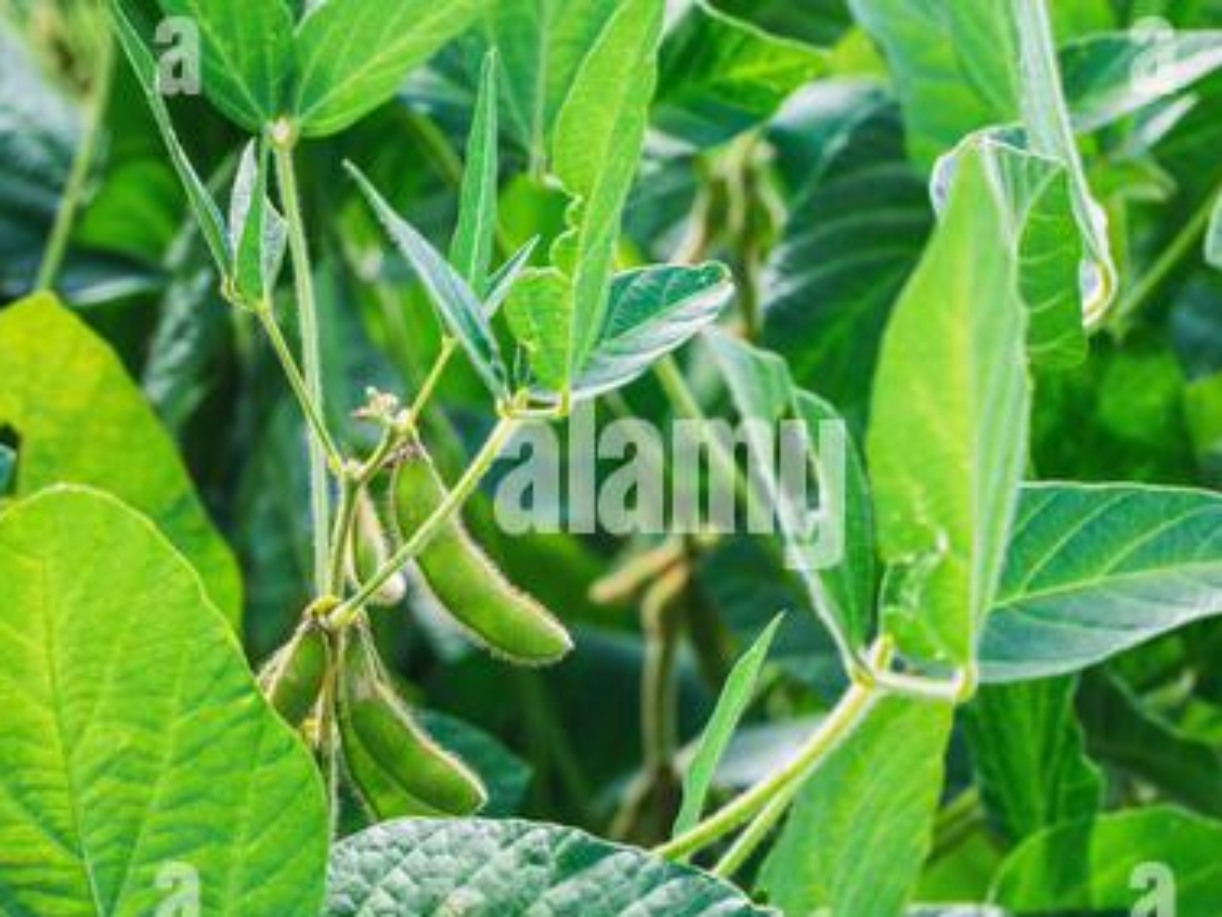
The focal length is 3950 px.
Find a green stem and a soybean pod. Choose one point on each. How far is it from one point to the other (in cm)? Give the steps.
Green stem: pixel (307, 349), depth ≈ 76.9 cm
Soybean pod: pixel (472, 573), depth ≈ 79.4 cm
Difference in the image plane ≈ 5.4 cm
Depth difference = 79.4 - 76.9 = 2.5 cm
Straight-line distance = sqrt(difference in the image plane^2 + depth difference^2) = sqrt(5.4^2 + 2.5^2) = 6.0 cm
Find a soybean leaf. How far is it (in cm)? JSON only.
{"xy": [953, 417], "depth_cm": 66.8}
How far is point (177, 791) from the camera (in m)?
0.711
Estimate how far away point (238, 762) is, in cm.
71.1
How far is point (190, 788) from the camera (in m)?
0.711
